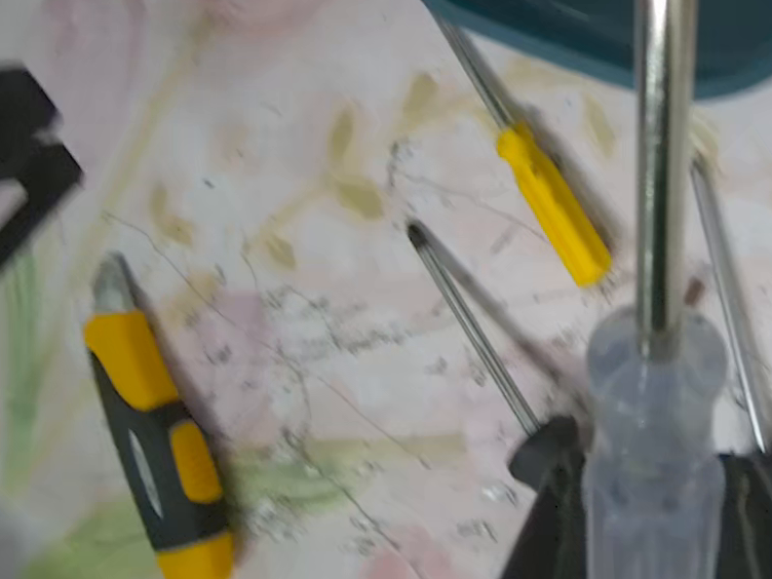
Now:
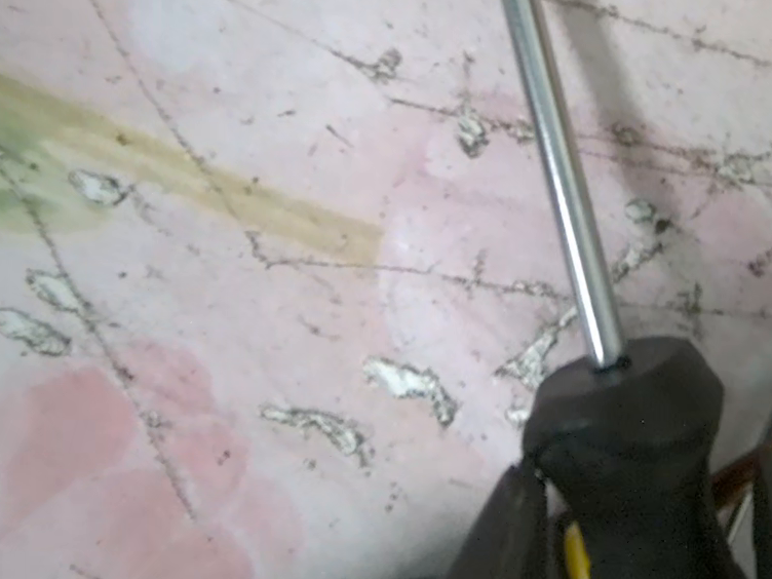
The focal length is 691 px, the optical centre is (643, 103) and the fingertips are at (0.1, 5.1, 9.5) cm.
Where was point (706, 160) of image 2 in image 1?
[558, 341]
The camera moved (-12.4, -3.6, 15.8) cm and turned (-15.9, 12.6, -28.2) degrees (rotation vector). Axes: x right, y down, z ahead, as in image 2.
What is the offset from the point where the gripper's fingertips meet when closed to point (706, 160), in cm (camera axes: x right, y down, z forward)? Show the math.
Match in image 1: (558, 341)
Lens distortion: small
Corrected for the turn = (558, 341) rotated by (15.9, -12.6, 28.2) degrees = (349, 50)
Parallax in x = 349 - 706 = -357 px
Pixels from centre = 349 - 643 = -294 px
Depth = (focal length * move right - pixels from centre * move ahead) / parallax = (691 * (-12.4) - (-294) * 15.8) / (-357) = (-8568.4 - (-4645.2)) / (-357) = -3923.2 / (-357) = 11.0 cm
Right of the camera = (x - centre x) * depth / focal length = (706 - 643) * 11.0 / 691 = 1.0 cm
Down from the camera = (y - centre y) * depth / focal length = (160 - 103) * 11.0 / 691 = 0.9 cm
From the fingertips = (right, down, depth) - fingertips = (1.0, 0.9, 11.0) - (0.1, 5.1, 9.5) = (0.9, -4.2, 1.5) cm
Between the fingers? no
